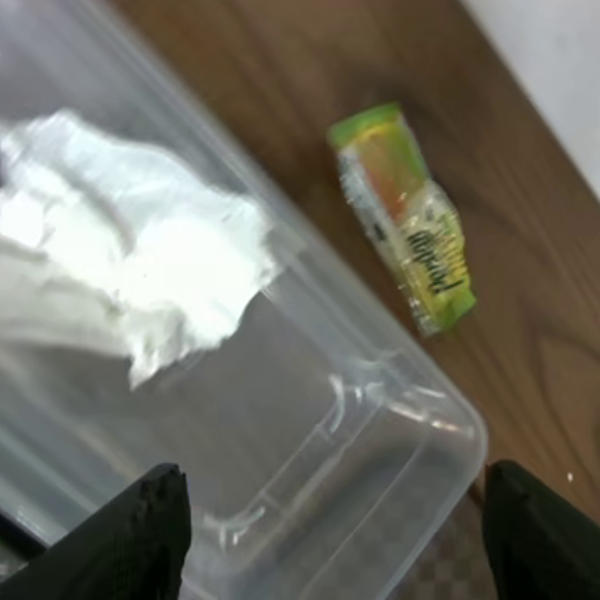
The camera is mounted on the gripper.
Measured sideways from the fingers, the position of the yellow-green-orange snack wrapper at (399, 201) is 4.0 centimeters to the right.
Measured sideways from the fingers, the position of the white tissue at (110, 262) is 9.2 centimeters to the left.
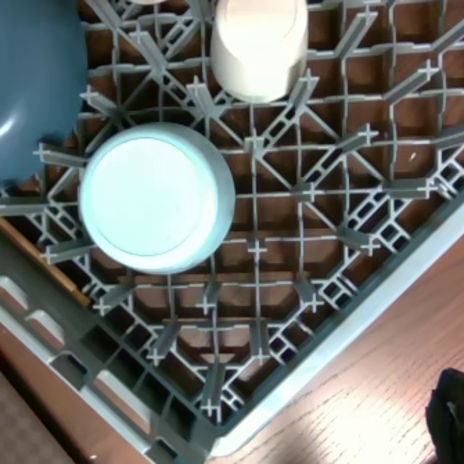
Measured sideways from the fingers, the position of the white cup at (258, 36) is 3.4 centimeters to the right.
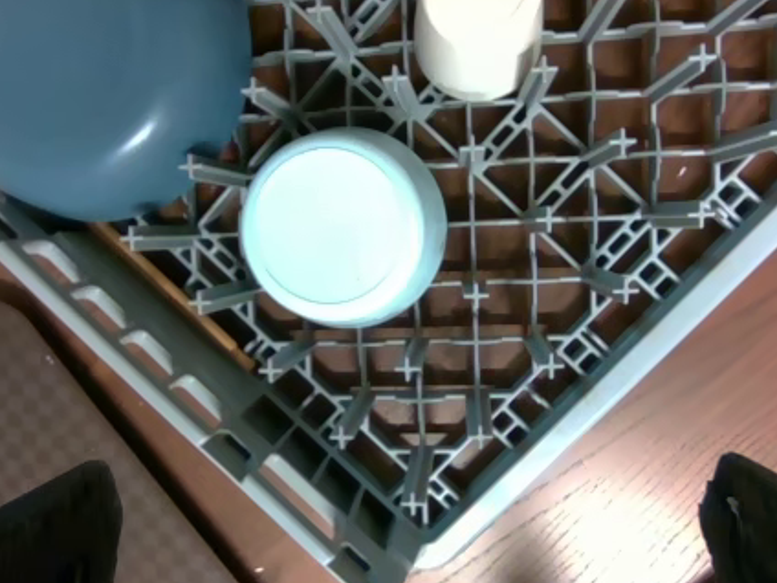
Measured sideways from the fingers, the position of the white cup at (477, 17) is 3.5 centimeters to the right.
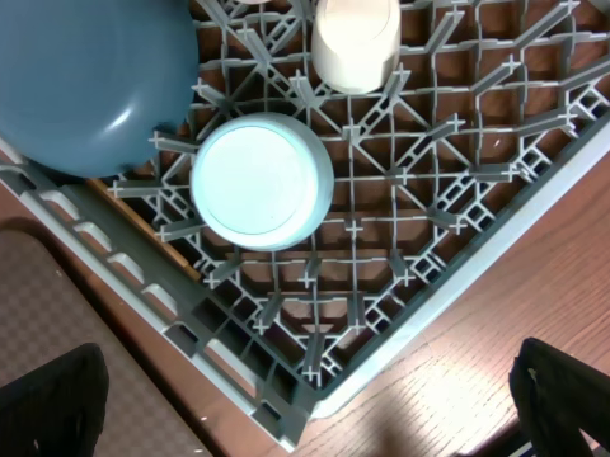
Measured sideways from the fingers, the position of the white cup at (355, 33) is 3.4 centimeters to the right.
